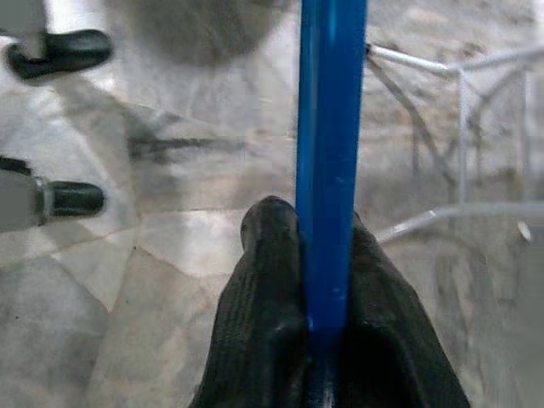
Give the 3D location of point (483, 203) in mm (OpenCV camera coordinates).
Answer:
(586, 8, 954)

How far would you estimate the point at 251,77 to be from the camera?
0.77 meters

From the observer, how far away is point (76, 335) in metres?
0.71

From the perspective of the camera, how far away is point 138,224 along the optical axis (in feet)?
2.37

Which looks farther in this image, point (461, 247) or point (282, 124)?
point (461, 247)

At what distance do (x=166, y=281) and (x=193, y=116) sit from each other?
0.36m

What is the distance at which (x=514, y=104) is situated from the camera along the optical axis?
3.197ft

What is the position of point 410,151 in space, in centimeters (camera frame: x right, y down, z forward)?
(36.0, -12.8, 89.5)

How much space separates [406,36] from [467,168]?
15.36 inches

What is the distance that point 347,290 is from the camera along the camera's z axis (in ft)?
0.20

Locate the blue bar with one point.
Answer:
(331,144)

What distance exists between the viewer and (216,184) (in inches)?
30.07

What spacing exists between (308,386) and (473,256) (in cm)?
105.0

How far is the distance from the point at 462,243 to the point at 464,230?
0.116ft

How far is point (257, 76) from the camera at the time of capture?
2.547 ft

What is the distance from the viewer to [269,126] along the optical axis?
791mm

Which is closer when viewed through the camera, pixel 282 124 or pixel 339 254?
pixel 339 254

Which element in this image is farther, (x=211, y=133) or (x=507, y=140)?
(x=507, y=140)
